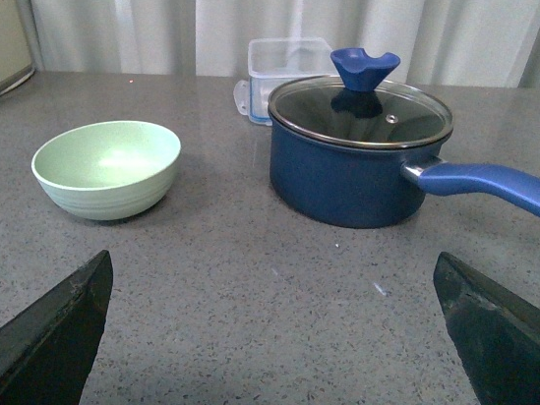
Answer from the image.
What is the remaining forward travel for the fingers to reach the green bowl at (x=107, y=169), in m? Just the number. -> 0.288
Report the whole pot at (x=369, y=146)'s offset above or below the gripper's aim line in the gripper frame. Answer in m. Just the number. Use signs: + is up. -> -0.064
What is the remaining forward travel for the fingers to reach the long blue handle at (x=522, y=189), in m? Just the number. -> 0.130
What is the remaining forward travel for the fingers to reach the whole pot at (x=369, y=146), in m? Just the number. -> 0.196
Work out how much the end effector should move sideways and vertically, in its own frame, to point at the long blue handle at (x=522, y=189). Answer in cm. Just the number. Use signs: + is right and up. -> (17.2, -6.0)
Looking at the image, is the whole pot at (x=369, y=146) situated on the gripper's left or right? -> right
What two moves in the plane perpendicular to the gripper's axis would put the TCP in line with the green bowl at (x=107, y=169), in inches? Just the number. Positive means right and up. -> (-5.6, -5.3)
